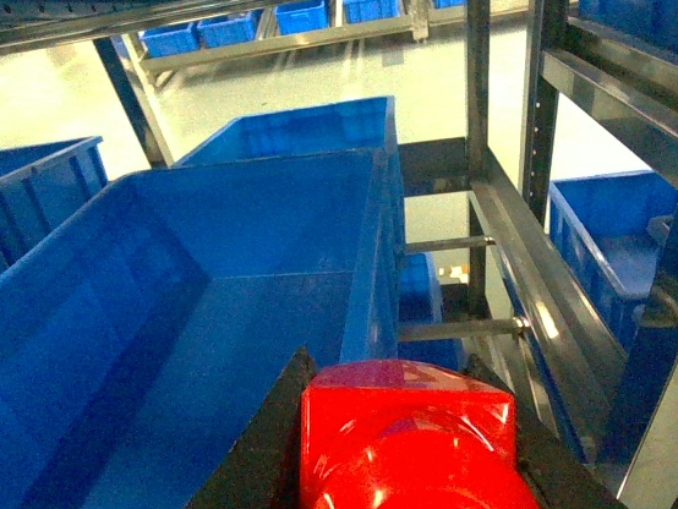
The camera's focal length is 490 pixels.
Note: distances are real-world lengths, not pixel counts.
The distance separating the spot at pixel (191, 327) and the spot at pixel (147, 157) is roughly 57.6cm.
Relative to the camera, the spot at pixel (651, 471) sits at a depth of 30.3cm.
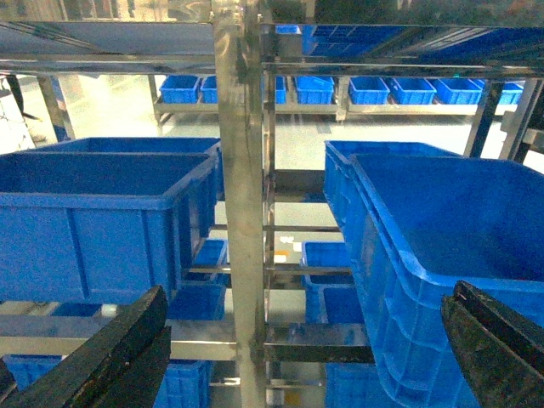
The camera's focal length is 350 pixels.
The distance separating the spot at pixel (76, 365) and the spot at pixel (368, 253) is roughly 44.5cm.
Relative to the camera, the spot at pixel (5, 294) sits at a depth of 51.3cm.
